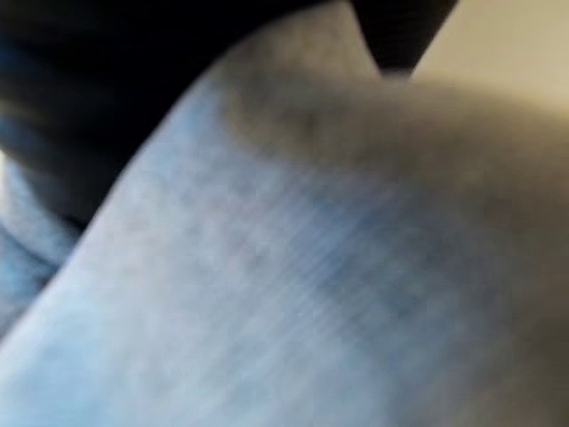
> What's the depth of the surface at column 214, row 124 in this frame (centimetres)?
Around 6.9cm.
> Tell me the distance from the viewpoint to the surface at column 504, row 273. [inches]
About 1.5in.
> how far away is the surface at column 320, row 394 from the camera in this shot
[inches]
It's roughly 1.6in from the lens.
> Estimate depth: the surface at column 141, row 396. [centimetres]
The depth is 4.7cm.
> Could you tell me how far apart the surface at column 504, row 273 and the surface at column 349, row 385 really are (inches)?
It's about 1.0in.
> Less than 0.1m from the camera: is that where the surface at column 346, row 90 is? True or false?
true
